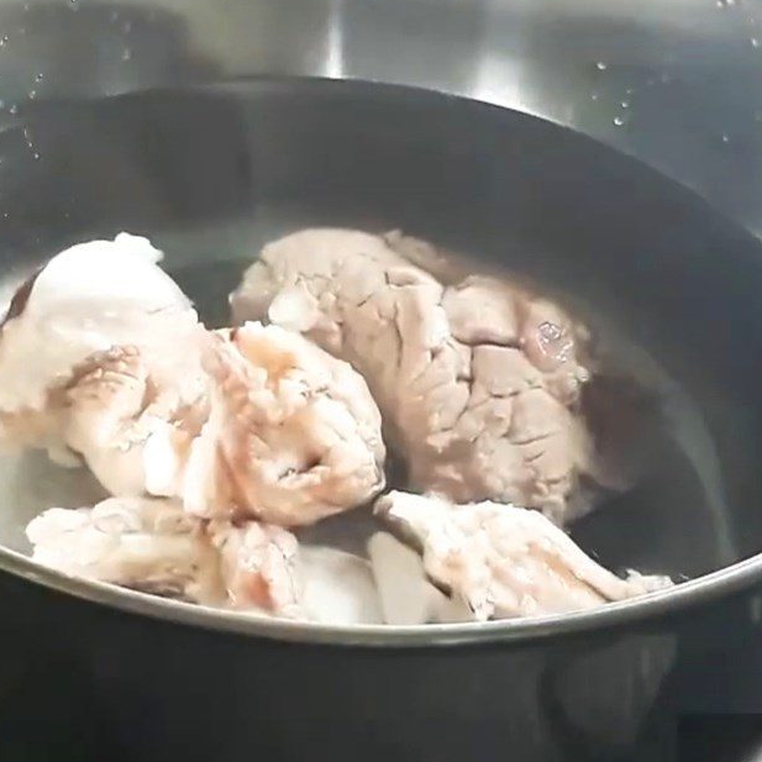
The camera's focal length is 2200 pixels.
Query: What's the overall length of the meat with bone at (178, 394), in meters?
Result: 0.106
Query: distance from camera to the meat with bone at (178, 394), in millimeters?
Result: 570
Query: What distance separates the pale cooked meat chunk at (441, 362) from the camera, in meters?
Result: 0.592
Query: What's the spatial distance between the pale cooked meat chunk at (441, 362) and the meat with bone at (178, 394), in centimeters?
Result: 7.4
